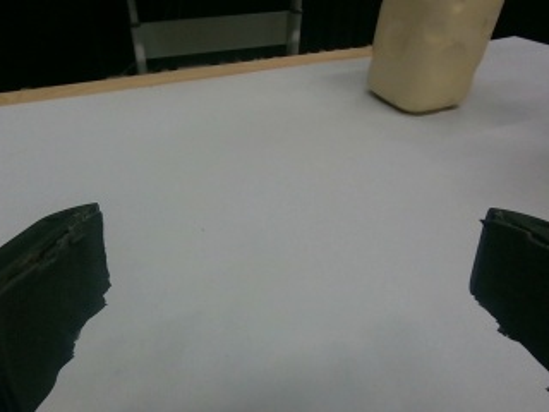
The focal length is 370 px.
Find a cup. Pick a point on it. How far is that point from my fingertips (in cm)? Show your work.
Where the fingertips would meet: at (285, 231), depth ≈ 11.4 cm
Cup: at (431, 54), depth ≈ 32.6 cm
Forward = object depth - fingertip depth = 32.6 - 11.4 = 21.2 cm
Right of the fingertips ≈ 14.7 cm
Down from the fingertips ≈ -14.2 cm
Straight-line distance = √(forward² + right² + down²) = √(21.2² + 14.7² + (-14.2)²) = 29.4 cm
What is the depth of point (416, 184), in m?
0.27
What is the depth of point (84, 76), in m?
1.60
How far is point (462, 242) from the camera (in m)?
0.23
